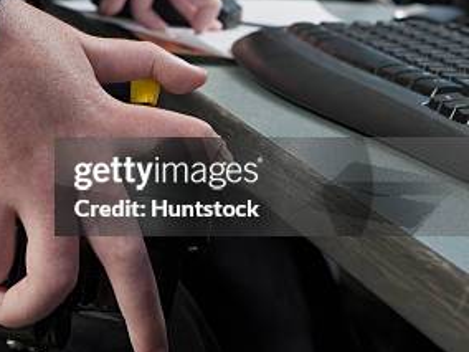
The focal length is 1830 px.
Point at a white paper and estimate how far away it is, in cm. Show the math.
Location: (228, 35)
Edges: (63, 5), (337, 19)
Size in pixels = √((337 - 63)² + (19 - 5)²) = 274 px
True size ≈ 23.5 cm
Distance = focal length × true size / size in pixels = 1830 × 23.5 / 274 = 157.0 cm
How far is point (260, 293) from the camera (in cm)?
136.3
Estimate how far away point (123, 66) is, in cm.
110.5
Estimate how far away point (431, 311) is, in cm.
97.0
